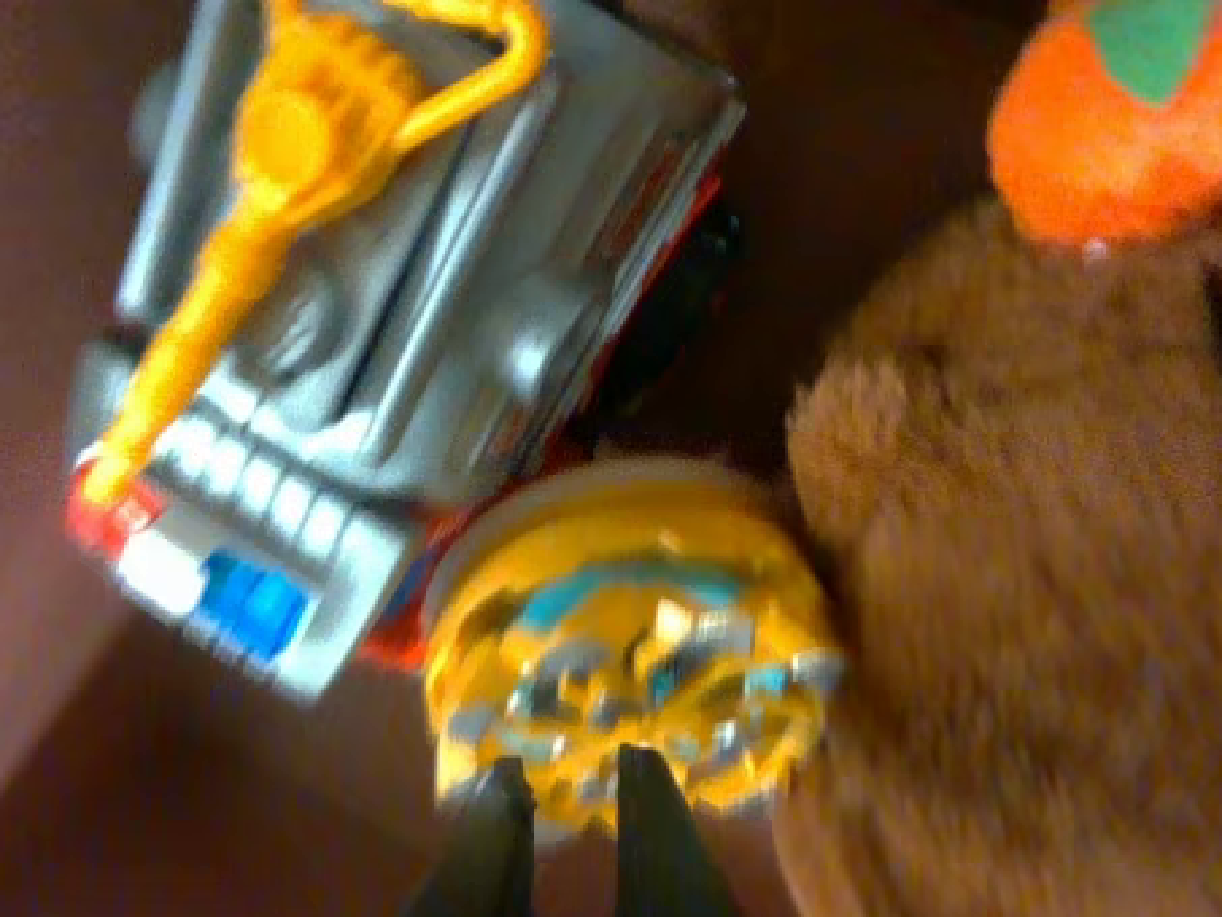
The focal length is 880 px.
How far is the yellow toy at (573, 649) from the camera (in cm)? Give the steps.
True size ≈ 4.5 cm
Endpoints: (427, 669), (825, 615)
Size in the image = sqrt((825 - 427)^2 + (669 - 615)^2) = 402 px
Distance from the camera = focal length * true size / size in the image = 880 * 4.5 / 402 = 9.9 cm
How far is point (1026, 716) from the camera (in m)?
0.07
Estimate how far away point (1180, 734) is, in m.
0.07
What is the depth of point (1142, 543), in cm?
6.8
